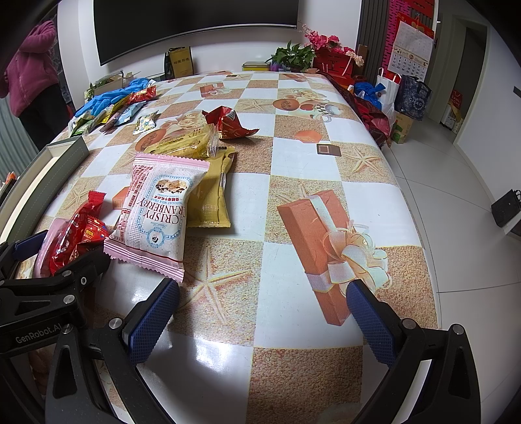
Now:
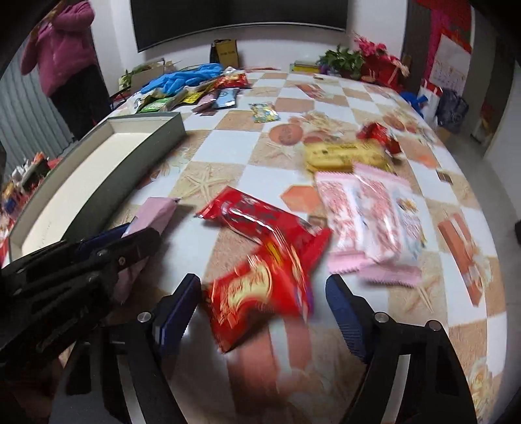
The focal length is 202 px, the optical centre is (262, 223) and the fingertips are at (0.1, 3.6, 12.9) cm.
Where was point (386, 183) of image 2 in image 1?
[158, 167]
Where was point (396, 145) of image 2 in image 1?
[234, 125]
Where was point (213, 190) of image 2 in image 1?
[81, 199]
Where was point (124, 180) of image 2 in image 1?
[41, 199]
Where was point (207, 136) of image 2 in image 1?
[98, 154]
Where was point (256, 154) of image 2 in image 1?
[117, 164]
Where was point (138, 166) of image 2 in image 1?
[50, 186]
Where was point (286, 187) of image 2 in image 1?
[120, 189]
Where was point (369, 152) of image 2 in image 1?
[191, 139]
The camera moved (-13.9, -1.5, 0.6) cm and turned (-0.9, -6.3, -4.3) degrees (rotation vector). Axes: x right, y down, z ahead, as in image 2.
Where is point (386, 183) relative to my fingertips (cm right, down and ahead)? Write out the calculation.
Match in image 1: (158, 167)
Lens distortion: too large to triangulate
Estimated depth ≈ 11.6 cm
Right of the camera ≈ 8.4 cm
Down from the camera ≈ -2.7 cm
Offset = (right, down, depth) - fingertips = (8.4, -2.7, 11.6) - (0.1, 3.6, 12.9) = (8.3, -6.3, -1.3) cm
If I closed now, would that point be between the fingertips? no
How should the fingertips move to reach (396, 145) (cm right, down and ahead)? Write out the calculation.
Match in image 1: (234, 125)
Lens distortion: too large to triangulate
Estimated depth ≈ 16.5 cm
Right of the camera ≈ 14.0 cm
Down from the camera ≈ -8.0 cm
Offset = (right, down, depth) - fingertips = (14.0, -8.0, 16.5) - (0.1, 3.6, 12.9) = (13.9, -11.6, 3.6) cm
If I closed now, would that point be between the fingertips? no
